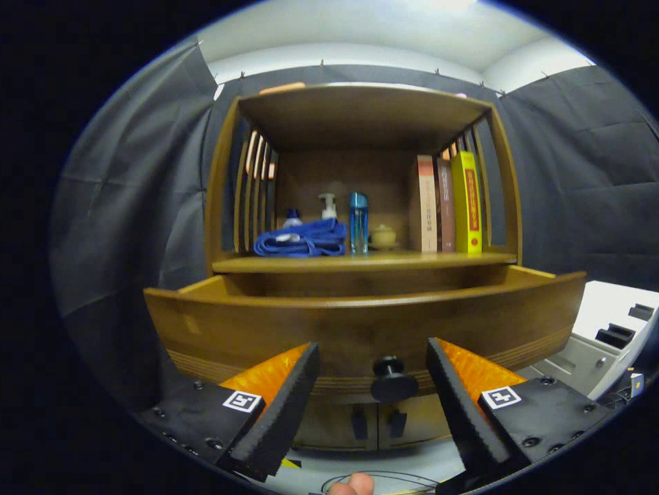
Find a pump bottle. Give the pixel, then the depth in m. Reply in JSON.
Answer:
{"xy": [328, 206], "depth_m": 0.704}

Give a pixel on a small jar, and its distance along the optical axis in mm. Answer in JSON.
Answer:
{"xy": [384, 237], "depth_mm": 632}

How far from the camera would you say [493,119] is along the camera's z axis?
0.331 meters

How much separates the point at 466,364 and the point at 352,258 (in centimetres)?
33.4

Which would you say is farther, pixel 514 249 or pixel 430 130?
pixel 430 130

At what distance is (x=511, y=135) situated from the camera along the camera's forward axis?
905mm

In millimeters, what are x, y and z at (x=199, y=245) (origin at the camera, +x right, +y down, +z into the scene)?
(-688, -18, 1037)

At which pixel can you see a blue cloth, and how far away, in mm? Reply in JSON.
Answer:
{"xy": [301, 240], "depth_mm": 462}

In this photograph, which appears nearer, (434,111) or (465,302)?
(465,302)

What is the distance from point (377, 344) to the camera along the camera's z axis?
0.158 m

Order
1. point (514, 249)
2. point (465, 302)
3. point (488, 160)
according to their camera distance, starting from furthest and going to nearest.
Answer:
point (488, 160)
point (514, 249)
point (465, 302)

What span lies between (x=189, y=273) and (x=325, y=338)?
1.097 meters

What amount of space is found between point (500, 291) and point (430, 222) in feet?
1.345

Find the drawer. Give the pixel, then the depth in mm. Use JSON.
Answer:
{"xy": [364, 324], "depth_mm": 157}

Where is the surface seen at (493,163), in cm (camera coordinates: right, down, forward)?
(68.1, -43.7, 71.6)

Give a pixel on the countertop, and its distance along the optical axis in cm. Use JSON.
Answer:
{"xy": [364, 261], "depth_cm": 36.9}

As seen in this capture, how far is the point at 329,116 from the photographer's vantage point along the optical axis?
499 millimetres

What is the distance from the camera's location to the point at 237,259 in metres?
0.457

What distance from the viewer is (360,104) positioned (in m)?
0.434

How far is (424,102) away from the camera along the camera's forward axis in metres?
0.388

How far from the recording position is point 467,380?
0.074 m

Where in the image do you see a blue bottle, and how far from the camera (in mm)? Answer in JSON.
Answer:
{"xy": [357, 221], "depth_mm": 669}

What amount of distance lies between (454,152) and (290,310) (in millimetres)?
705
